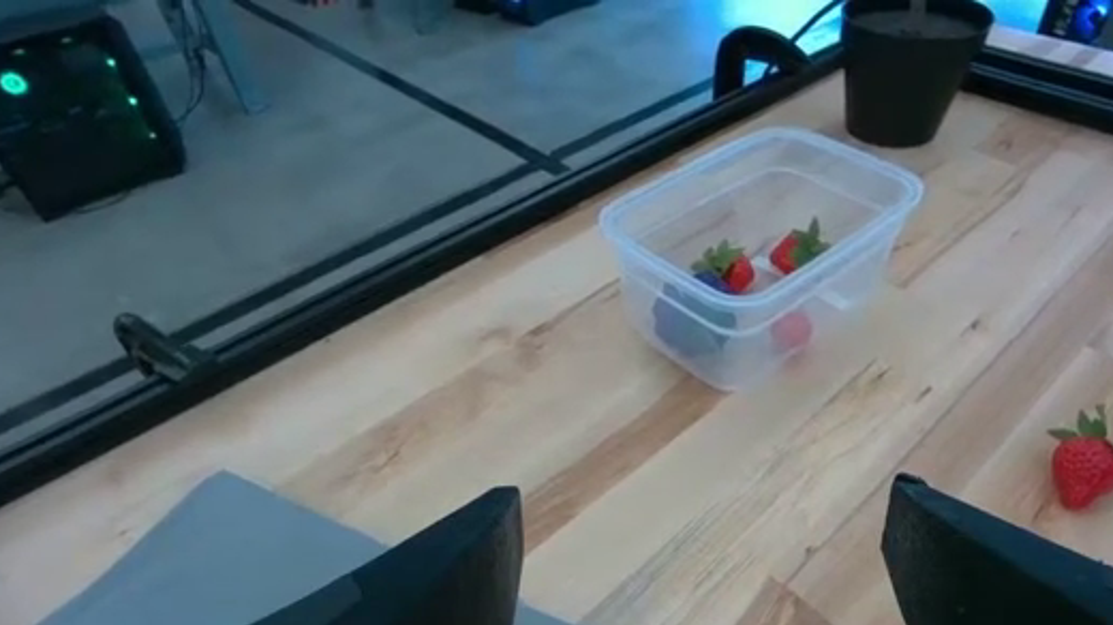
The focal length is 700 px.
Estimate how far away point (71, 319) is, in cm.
186.7
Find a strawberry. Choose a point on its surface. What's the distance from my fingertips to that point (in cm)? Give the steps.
Where the fingertips would meet: at (698, 513), depth: about 11.0 cm
Strawberry: at (1090, 467), depth: about 33.8 cm
Forward = object depth - fingertip depth = 33.8 - 11.0 = 22.8 cm
Right of the fingertips: about 21.4 cm
Down from the fingertips: about 1.8 cm
Straight-line distance = sqrt(forward^2 + right^2 + down^2) = sqrt(22.8^2 + 21.4^2 + 1.8^2) = 31.3 cm
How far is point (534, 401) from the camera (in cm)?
41.1
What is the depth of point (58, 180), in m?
2.18
